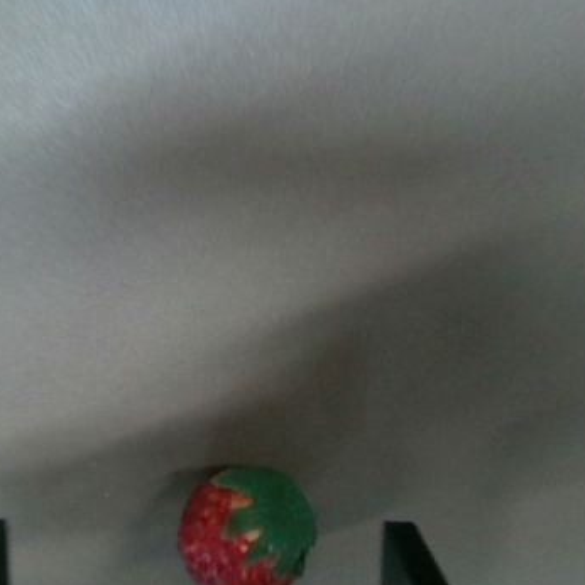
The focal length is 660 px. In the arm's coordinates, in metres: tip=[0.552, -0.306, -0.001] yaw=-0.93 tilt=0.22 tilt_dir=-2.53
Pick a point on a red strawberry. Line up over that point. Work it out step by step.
Red strawberry: pixel (249, 535)
Going straight down, the gripper lands at: (195, 537)
Gap right in the image ≈ 0.013 m
Gap up in the image ≈ 0.011 m
Image right, in the arm's axes = (cos(yaw), sin(yaw)) = (cos(-0.93), sin(-0.93)) = (0.598, -0.802)
Image up, in the arm's axes = (-sin(yaw), cos(yaw)) = (0.802, 0.598)
Move = gap right * image right + gap up * image up = 0.013 * (0.598, -0.802) + 0.011 * (0.802, 0.598) = (0.017, -0.004) m
Goal = tip + move = (0.552, -0.306) + (0.017, -0.004) = (0.569, -0.310) m
Distance to move = sqrt(0.017^2 + (-0.004)^2) = 0.017 m
Lined up to begin with (within 0.02 m)? 0.017 < 0.02, so yes
